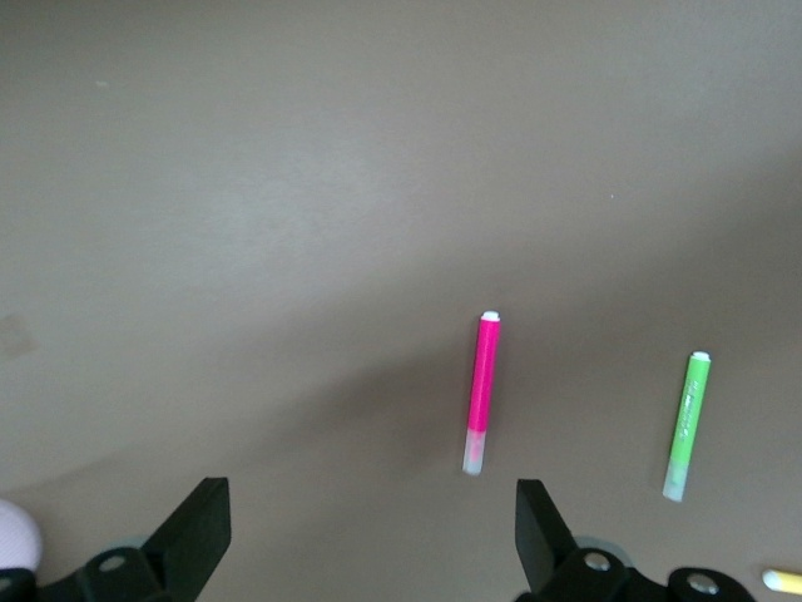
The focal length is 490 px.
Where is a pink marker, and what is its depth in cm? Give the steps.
Location: (491, 322)
Opposite edges: (470, 474), (491, 311)
Span in pixels = √((491 - 470)² + (474 - 311)²) = 164 px
True span ≈ 13.8 cm
Depth = focal length × true span / span in pixels = 490 × 13.8 / 164 = 41.2 cm
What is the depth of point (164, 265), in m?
0.355
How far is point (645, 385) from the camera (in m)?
0.419
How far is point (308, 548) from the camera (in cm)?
39.5
